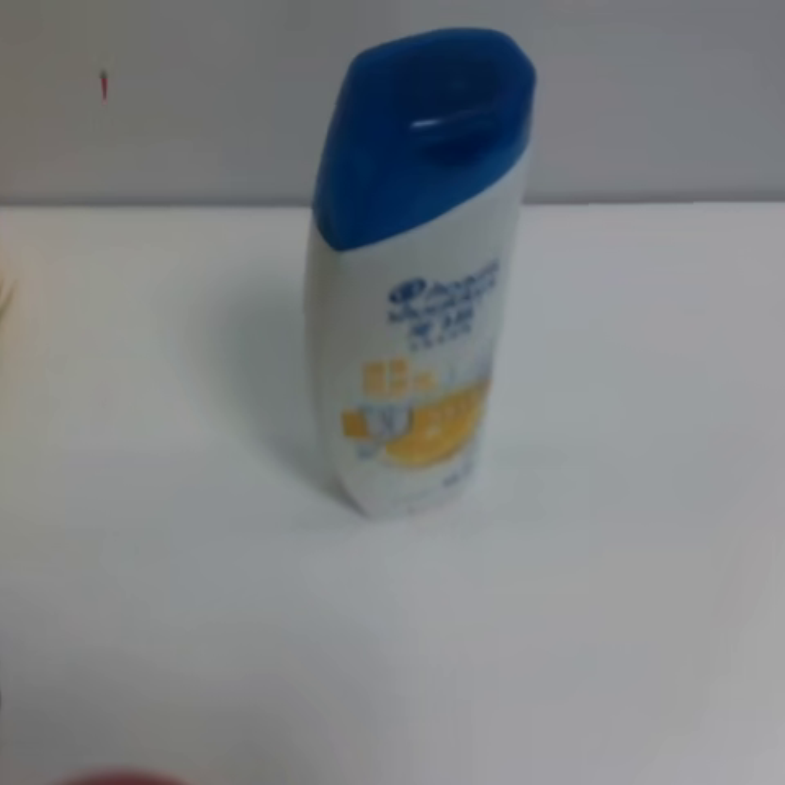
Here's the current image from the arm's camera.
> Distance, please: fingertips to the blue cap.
5.3 inches
